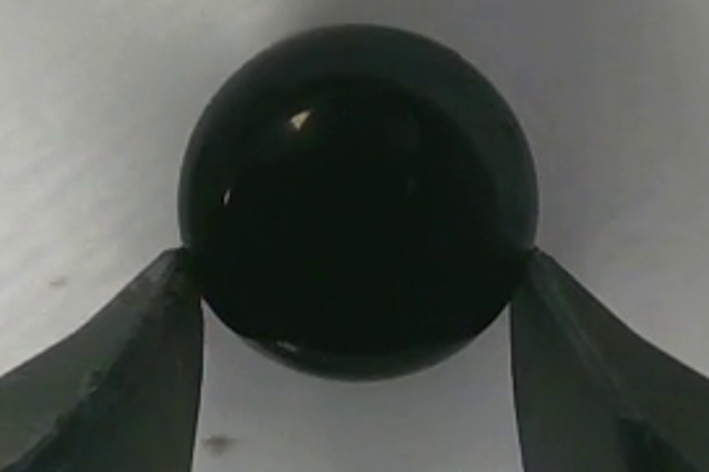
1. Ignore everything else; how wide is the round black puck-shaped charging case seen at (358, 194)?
4.9 centimeters
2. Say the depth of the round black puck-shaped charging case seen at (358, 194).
13.1 centimeters
